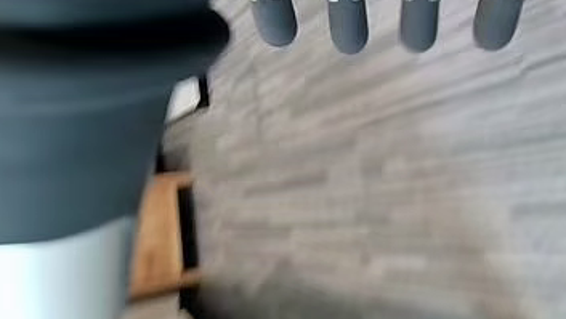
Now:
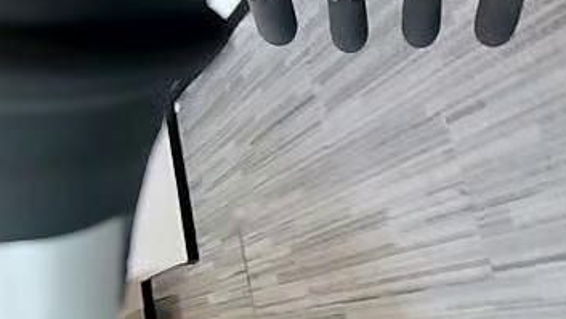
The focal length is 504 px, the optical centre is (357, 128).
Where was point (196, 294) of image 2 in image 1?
[206, 139]
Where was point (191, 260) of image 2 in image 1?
[203, 105]
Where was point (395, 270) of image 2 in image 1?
[415, 85]
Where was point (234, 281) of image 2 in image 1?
[245, 121]
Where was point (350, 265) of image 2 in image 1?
[367, 87]
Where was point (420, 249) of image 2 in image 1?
[446, 59]
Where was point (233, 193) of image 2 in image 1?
[250, 30]
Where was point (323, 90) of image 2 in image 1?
out of view
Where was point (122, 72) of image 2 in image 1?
on the gripper
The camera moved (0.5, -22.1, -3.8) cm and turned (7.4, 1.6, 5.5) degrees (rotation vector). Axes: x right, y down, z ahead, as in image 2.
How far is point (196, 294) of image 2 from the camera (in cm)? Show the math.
In image 1: (206, 139)
Lens distortion: small
Without the rotation = (206, 139) rotated by (-7.4, -1.6, -5.5) degrees = (193, 221)
Disparity in y = 221 - 294 = -73 px
Pixels from centre = 221 - 128 = 93 px
Depth = (focal length · move down - pixels from centre · move ahead) / disparity = (504 · (-22.1) - 93 · (-3.8)) / (-73) = (-11138.4 - (-353.4)) / (-73) = -10785 / (-73) = 147.7 cm
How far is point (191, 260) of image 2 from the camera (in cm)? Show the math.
In image 1: (203, 105)
Lens distortion: small
Without the rotation = (203, 105) rotated by (-7.4, -1.6, -5.5) degrees = (188, 186)
Disparity in y = 186 - 260 = -74 px
Pixels from centre = 186 - 128 = 58 px
Depth = (focal length · move down - pixels from centre · move ahead) / disparity = (504 · (-22.1) - 58 · (-3.8)) / (-74) = (-11138.4 - (-220.4)) / (-74) = -10918 / (-74) = 147.5 cm
